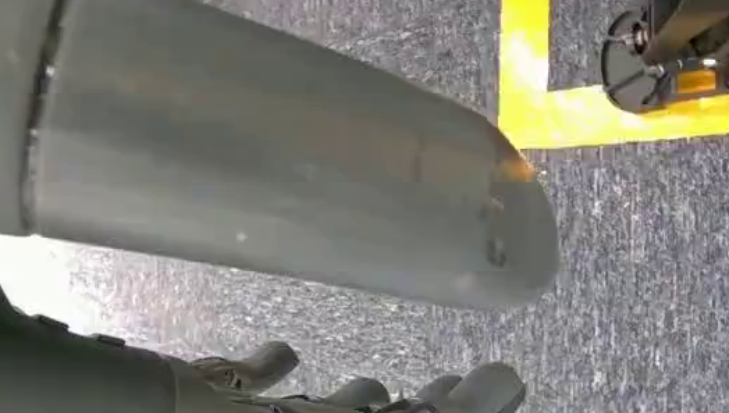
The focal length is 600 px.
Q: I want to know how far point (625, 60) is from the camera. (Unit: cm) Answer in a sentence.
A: Along the camera's viewing axis, point (625, 60) is 58.0 cm out.
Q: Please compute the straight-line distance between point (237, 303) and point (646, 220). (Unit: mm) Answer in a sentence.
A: Point (237, 303) and point (646, 220) are 639 mm apart.
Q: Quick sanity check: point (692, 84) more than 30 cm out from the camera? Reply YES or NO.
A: YES
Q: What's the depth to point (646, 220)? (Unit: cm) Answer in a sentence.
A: In camera coordinates, point (646, 220) has a depth of 56.7 cm.
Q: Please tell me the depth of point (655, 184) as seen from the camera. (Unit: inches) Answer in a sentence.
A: The distance between the lens and point (655, 184) is 22.2 in.
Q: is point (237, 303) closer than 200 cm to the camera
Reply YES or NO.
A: YES
